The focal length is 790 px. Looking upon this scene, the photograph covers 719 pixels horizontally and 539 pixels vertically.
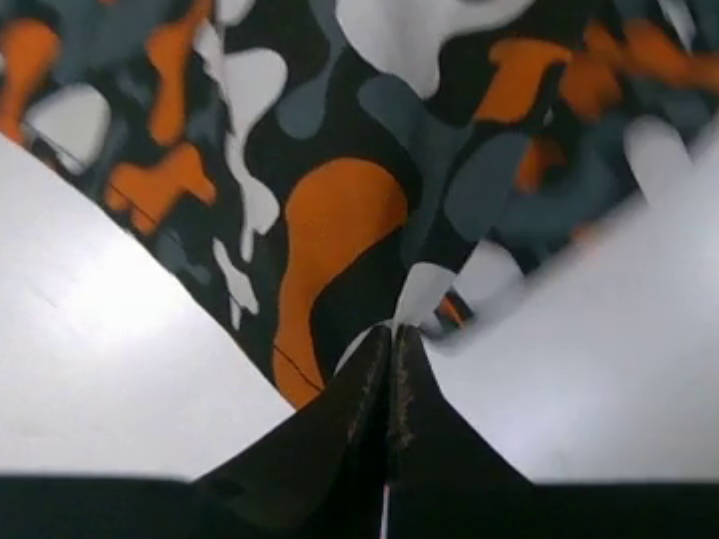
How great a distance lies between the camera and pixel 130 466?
40.1 centimetres

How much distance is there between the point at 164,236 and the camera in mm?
376

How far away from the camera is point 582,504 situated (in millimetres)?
34

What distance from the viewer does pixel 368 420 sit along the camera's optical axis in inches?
3.95

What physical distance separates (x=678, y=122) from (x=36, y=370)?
0.329 metres

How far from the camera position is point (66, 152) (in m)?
0.375

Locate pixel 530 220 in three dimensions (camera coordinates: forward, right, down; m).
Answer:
(0.368, 0.082, -0.023)

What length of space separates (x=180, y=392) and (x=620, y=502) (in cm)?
37.6

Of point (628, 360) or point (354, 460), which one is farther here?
point (628, 360)

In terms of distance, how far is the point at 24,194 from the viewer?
0.381 metres

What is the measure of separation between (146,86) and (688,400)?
0.300 m

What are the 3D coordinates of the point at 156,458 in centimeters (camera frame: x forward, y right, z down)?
(40.0, -9.8, 9.3)

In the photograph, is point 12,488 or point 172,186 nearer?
point 12,488

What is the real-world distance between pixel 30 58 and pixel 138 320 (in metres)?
0.130

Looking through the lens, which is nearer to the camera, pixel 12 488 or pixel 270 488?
pixel 12 488

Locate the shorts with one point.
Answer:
[384, 42]

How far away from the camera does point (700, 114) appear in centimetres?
35.7

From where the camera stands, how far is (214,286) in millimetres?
377
